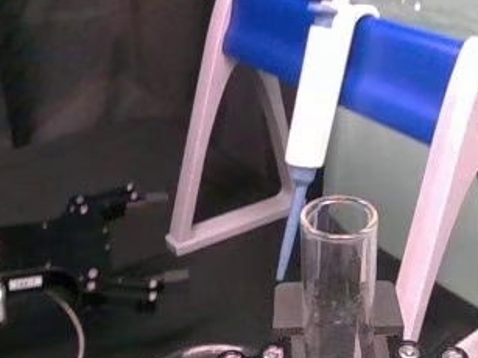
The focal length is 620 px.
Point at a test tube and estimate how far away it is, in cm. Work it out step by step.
Position in the image: (340, 224)
Endpoints: (304, 311), (371, 311)
Size in the image = 371 − 304 = 67 px
Real size ≈ 1.5 cm
Distance from the camera = focal length × real size ÷ size in the image = 620 × 1.5 ÷ 67 = 13.9 cm
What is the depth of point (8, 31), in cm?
78.4
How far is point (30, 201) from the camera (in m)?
0.716
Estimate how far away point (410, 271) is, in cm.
39.5
